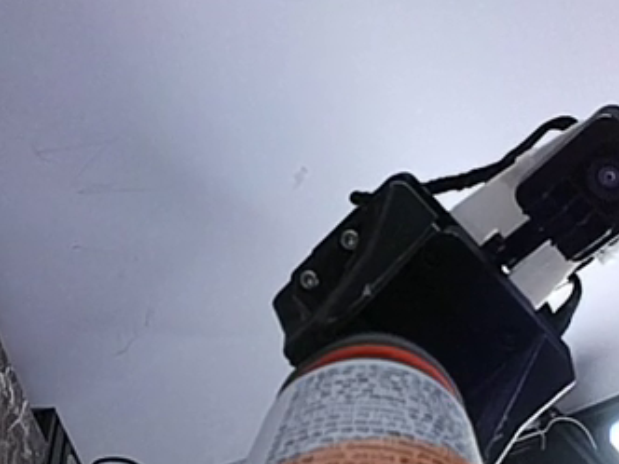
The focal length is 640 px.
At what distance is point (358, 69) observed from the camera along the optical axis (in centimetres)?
74.0

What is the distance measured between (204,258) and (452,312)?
0.578 metres

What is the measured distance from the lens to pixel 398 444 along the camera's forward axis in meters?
0.093

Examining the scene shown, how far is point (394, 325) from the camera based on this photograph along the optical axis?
0.231 metres

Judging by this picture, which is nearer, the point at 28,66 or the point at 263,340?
the point at 28,66

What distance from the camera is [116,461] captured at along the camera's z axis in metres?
0.843

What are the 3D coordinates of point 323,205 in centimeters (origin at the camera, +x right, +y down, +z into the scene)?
(1.7, -3.2, 78.6)

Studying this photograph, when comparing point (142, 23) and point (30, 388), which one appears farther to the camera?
point (30, 388)

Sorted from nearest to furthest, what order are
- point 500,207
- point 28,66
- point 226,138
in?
1. point 500,207
2. point 28,66
3. point 226,138

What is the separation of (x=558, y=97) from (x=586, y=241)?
0.675m

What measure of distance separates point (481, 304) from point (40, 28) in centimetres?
60.9

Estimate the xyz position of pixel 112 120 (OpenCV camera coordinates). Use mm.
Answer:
(-222, -128, 696)

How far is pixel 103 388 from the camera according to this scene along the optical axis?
79.8 centimetres

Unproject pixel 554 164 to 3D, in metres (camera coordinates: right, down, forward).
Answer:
(0.080, -0.023, 0.199)

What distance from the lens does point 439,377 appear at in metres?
0.136

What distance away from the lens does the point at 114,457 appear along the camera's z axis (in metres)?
0.831

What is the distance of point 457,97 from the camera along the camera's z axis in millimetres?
777

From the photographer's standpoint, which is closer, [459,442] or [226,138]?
[459,442]

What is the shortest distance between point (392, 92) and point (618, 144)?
589mm

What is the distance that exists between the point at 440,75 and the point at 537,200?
592 millimetres

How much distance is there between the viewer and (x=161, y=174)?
2.390 ft

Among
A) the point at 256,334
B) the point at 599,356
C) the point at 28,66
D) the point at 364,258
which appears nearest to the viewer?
the point at 364,258

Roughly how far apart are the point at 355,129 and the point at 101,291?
1.198ft
